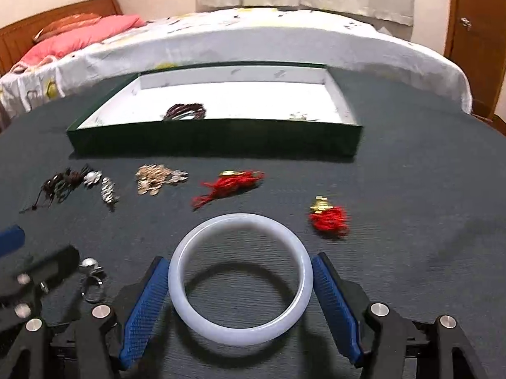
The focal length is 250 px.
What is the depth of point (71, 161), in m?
0.257
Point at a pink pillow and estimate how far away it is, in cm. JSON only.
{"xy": [49, 50], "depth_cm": 86.5}
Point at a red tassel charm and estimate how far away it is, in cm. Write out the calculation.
Position in the image: (330, 219)
Endpoints: (321, 232), (337, 206)
Span in pixels = √((337 − 321)² + (232 − 206)²) = 31 px
Real span ≈ 2.1 cm
Depth = focal length × real span ÷ span in pixels = 250 × 2.1 ÷ 31 = 16.9 cm
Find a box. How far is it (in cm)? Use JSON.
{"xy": [263, 109], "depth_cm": 30.5}
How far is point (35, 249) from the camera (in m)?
0.166
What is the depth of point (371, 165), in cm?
21.8
